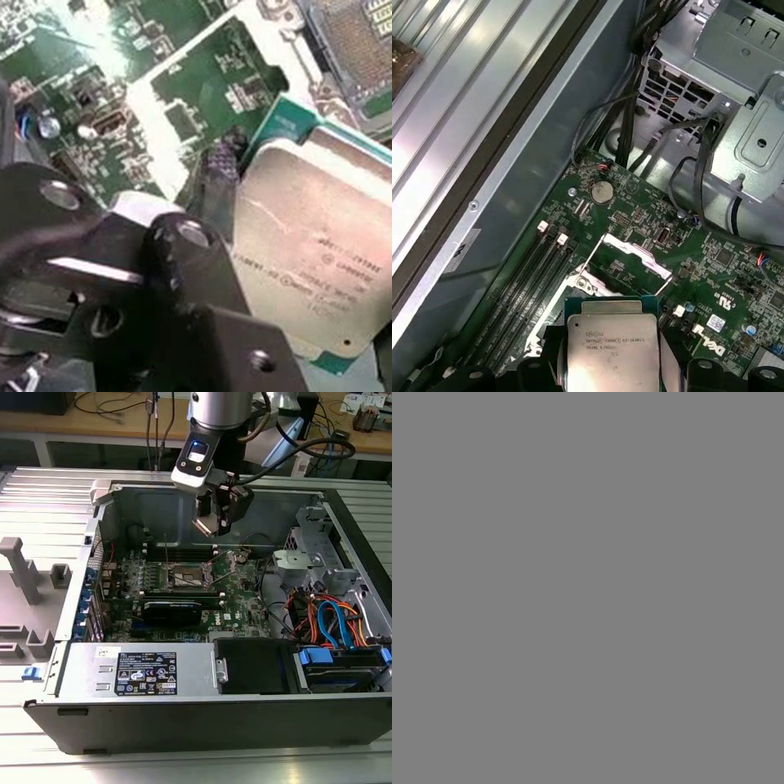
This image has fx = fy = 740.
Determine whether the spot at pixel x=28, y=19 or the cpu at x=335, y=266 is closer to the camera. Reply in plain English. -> Of the cpu at x=335, y=266 and the spot at pixel x=28, y=19, the one nearer the lens is the cpu at x=335, y=266.
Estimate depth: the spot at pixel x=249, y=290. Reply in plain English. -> From the lens, the spot at pixel x=249, y=290 is about 5.9 inches away.
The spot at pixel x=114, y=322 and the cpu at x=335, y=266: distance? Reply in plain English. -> Taking depth into account, the spot at pixel x=114, y=322 and the cpu at x=335, y=266 are 2.1 inches apart.
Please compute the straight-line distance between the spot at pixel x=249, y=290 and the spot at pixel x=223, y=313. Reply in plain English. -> The vector from the spot at pixel x=249, y=290 to the spot at pixel x=223, y=313 has a length of 2.3 inches.
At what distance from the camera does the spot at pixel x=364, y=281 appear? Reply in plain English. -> The estimated depth of the spot at pixel x=364, y=281 from the camera is 5.7 inches.
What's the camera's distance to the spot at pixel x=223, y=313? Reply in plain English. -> From where the picture was taken, the spot at pixel x=223, y=313 is about 3.6 inches away.
